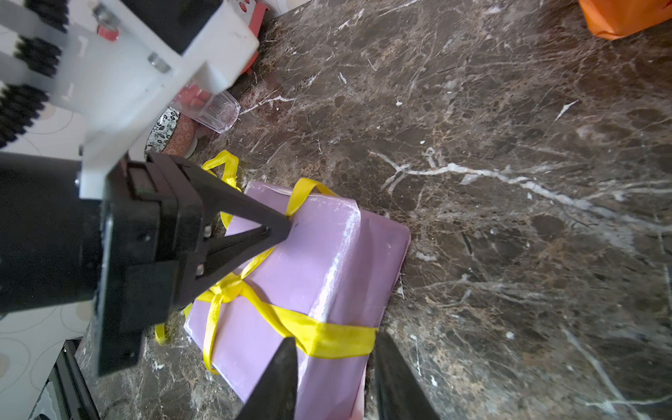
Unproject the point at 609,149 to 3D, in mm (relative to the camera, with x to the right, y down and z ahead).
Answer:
(177, -37, 164)

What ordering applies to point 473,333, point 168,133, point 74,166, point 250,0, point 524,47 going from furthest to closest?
point 168,133 → point 250,0 → point 524,47 → point 473,333 → point 74,166

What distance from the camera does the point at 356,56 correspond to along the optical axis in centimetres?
33.2

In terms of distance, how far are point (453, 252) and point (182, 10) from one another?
7.98 inches

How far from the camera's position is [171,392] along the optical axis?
0.315 meters

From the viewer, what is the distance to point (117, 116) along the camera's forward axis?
94 mm

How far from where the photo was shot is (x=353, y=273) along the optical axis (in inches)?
6.27

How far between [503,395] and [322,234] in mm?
141

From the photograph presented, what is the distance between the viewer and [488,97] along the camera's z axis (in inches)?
8.56

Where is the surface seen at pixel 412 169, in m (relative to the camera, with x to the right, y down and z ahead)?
(0.071, -0.035, 0.235)

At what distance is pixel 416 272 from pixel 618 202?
0.128 meters

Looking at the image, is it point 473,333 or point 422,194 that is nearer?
point 473,333

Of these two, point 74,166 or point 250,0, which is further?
point 250,0

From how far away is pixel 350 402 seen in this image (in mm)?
185

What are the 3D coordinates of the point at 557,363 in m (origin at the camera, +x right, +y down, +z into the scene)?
(0.126, 0.081, 0.147)

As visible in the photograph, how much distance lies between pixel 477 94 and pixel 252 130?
12.84 inches

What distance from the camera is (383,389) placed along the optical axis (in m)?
0.077

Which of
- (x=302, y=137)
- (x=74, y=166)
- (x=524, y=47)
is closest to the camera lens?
(x=74, y=166)

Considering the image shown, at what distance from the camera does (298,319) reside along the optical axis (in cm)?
15.4

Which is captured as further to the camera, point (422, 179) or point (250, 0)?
point (250, 0)

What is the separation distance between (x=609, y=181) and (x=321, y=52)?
1.172ft

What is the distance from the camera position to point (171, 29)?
0.089 meters

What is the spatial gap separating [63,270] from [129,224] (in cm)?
3.6
